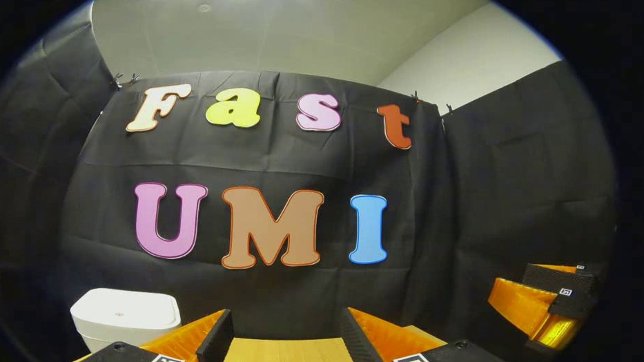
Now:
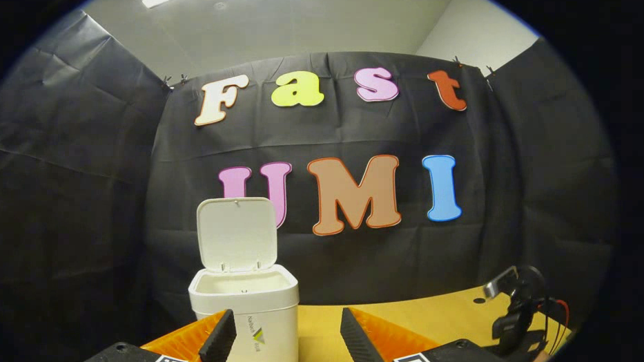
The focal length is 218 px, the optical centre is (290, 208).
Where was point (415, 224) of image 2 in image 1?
[334, 265]
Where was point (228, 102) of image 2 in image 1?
[163, 111]
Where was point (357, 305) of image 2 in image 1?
[267, 342]
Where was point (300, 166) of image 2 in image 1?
[217, 191]
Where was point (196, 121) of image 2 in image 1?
[128, 127]
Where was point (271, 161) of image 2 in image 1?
[189, 182]
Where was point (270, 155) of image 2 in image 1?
[189, 175]
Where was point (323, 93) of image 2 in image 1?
[260, 115]
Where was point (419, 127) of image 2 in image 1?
[353, 163]
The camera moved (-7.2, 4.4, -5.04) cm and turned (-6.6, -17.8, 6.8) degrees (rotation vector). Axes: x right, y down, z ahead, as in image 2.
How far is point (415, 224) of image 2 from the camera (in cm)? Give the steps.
In image 1: (334, 265)
Lens distortion: too large to triangulate
Depth ~ 70.2 cm
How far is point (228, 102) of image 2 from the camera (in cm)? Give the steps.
In image 1: (163, 111)
Lens distortion: too large to triangulate
Depth ~ 89.4 cm
